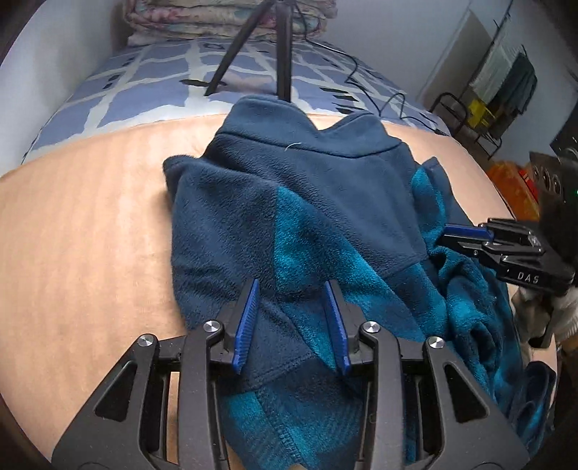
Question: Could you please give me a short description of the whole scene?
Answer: A heap of dark blue and teal fabric lies on a light tan surface, with a blue-tipped gripper in front of it. Another black mechanical device reaches in from the right, and there is a patterned blue and white fabric in the background.

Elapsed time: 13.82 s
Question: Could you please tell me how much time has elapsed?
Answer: The elapsed time is 13.82 s.

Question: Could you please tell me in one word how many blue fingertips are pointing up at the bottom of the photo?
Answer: Two

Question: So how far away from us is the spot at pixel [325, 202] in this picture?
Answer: 13.7 cm

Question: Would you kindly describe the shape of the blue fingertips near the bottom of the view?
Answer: They are long and narrow, tapering towards their upper ends.

